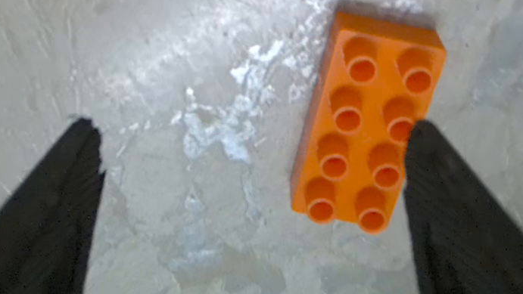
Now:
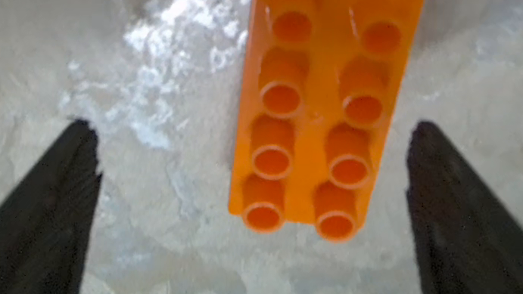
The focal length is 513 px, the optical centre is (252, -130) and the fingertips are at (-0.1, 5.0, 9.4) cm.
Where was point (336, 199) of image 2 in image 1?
[373, 199]
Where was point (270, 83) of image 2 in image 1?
[341, 108]
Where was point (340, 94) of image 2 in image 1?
[386, 120]
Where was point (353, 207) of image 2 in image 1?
[384, 206]
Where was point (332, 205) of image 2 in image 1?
[371, 203]
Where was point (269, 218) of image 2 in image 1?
[325, 211]
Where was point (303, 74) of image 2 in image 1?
[361, 105]
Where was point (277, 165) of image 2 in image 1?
[337, 170]
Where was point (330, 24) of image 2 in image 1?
[383, 71]
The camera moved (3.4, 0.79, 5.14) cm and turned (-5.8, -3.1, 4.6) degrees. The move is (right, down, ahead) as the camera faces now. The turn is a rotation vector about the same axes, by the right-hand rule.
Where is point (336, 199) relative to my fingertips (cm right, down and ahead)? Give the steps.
Match in image 1: (373, 199)
Lens distortion: small
Corrected for the turn = (373, 199) rotated by (5.8, 3.1, -4.6) degrees = (418, 123)
Shift in x = 418 - 336 = 82 px
Pixels from centre = 418 - 252 = 166 px
Depth = (focal length × move right - pixels from centre × move ahead) / shift = (513 × 3.4 - 166 × 5.14) / 82 = (1744.2 - 853.24) / 82 = 890.96 / 82 = 10.9 cm
Right of the camera ≈ 1.8 cm
Down from the camera ≈ 6.6 cm
From the fingertips = (right, down, depth) - fingertips = (1.8, 6.6, 10.9) - (-0.1, 5.0, 9.4) = (1.9, 1.6, 1.5) cm
Between the fingers? no
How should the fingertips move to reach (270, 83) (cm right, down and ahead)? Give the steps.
Match in image 1: (341, 108)
Lens distortion: small
Corrected for the turn = (341, 108) rotated by (5.8, 3.1, -4.6) degrees = (382, 41)
Shift in x = 382 - 270 = 112 px
Pixels from centre = 382 - 252 = 130 px
Depth = (focal length × move right - pixels from centre × move ahead) / shift = (513 × 3.4 - 130 × 5.14) / 112 = (1744.2 - 668.2) / 112 = 1076 / 112 = 9.6 cm
Right of the camera ≈ 0.3 cm
Down from the camera ≈ 3.7 cm
From the fingertips = (right, down, depth) - fingertips = (0.3, 3.7, 9.6) - (-0.1, 5.0, 9.4) = (0.4, -1.3, 0.2) cm
Between the fingers? maybe
